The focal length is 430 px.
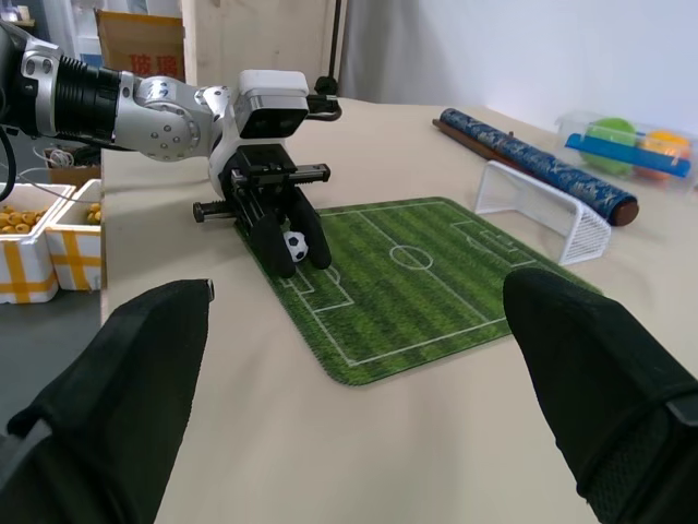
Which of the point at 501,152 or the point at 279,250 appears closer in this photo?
the point at 279,250

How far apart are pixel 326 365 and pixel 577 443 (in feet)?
0.55

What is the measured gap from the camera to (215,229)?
13.77 inches

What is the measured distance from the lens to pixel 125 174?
0.42 m

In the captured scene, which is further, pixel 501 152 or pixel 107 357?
pixel 501 152

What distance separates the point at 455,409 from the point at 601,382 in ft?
0.53

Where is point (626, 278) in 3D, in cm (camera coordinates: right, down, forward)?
(24.1, 1.5, 36.3)

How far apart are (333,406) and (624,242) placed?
0.37 meters

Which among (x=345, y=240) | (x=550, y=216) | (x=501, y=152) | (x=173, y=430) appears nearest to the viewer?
(x=173, y=430)

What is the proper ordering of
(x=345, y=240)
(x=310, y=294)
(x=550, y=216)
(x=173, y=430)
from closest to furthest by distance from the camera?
(x=173, y=430), (x=310, y=294), (x=345, y=240), (x=550, y=216)

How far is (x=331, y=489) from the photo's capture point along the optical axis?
174 mm

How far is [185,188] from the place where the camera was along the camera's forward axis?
0.41 meters

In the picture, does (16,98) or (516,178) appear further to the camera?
(516,178)

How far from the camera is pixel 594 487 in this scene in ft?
0.23

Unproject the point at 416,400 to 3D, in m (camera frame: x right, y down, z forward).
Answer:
(0.037, 0.071, 0.220)

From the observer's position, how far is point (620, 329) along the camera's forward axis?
68mm

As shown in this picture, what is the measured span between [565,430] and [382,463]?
12.5 centimetres

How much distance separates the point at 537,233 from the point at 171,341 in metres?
0.41

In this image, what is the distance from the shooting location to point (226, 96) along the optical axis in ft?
1.19

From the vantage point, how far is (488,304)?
30.1 cm

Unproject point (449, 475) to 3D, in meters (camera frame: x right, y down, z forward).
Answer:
(0.046, 0.093, 0.185)

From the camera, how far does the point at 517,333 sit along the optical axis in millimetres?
95

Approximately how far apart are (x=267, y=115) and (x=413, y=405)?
0.21 metres
